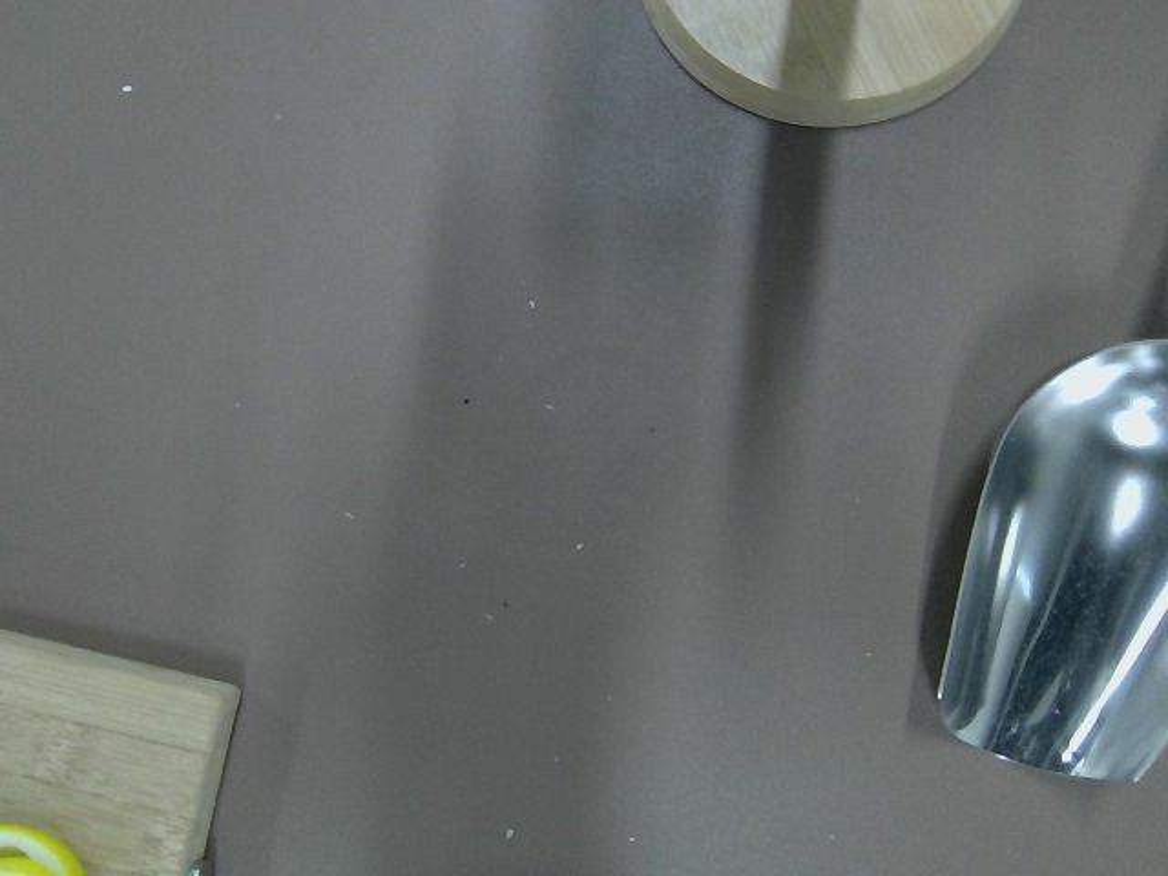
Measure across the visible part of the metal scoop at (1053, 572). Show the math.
Real span: about 13.1 cm
Edges: (1053, 380), (1053, 769)
Span in the image = 769 - 380 = 389 px
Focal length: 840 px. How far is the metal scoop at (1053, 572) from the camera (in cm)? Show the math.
Depth = focal length * real span / span in the image = 840 * 13.1 / 389 = 28.3 cm
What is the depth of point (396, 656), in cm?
31.0
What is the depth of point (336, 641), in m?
0.311
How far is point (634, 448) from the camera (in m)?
0.313
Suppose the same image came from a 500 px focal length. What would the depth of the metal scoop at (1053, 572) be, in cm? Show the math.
Depth = focal length * real span / span in the image = 500 * 13.1 / 389 = 16.8 cm
